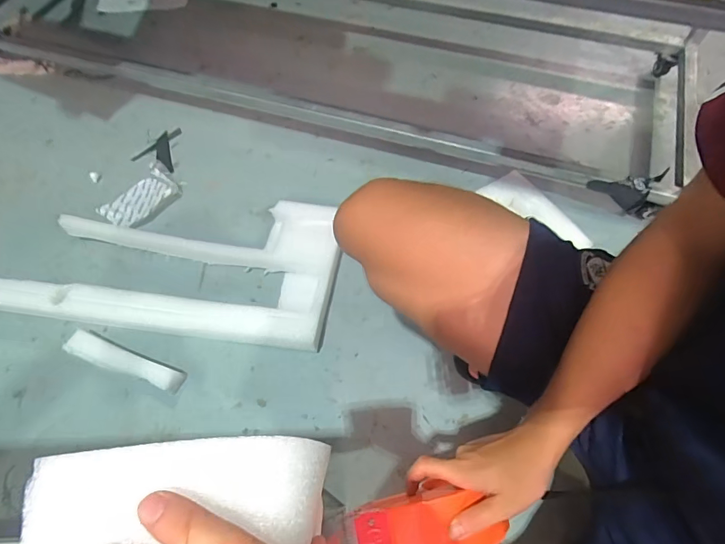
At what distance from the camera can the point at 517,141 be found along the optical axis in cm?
102.7

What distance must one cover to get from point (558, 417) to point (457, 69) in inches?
42.50

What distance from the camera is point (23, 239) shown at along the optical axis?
3.119ft

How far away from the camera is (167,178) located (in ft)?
3.25

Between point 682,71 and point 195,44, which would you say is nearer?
point 682,71

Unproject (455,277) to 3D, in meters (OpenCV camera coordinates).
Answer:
(0.107, 0.006, 0.469)

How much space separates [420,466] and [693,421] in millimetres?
239

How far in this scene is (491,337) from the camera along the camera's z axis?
467 mm

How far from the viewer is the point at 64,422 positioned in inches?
28.98

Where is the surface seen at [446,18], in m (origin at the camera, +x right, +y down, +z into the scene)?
(0.249, -0.753, 1.228)

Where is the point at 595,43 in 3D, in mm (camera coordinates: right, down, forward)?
(632, -618, 1113)

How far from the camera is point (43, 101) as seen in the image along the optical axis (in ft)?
3.75

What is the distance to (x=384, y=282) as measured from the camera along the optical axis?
0.52 m

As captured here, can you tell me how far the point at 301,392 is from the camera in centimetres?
76.7

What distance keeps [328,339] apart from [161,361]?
1.056 ft

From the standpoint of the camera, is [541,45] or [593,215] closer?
[593,215]

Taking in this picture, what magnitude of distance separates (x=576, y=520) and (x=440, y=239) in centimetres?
52.8

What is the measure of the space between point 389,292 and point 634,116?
960 mm

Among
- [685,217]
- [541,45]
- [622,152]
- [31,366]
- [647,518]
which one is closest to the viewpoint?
[685,217]

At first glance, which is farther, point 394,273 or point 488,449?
point 394,273

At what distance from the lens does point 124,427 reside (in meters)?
0.73

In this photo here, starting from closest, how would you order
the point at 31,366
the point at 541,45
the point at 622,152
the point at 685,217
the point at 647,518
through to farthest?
the point at 685,217 < the point at 647,518 < the point at 31,366 < the point at 622,152 < the point at 541,45

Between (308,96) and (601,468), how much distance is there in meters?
1.12
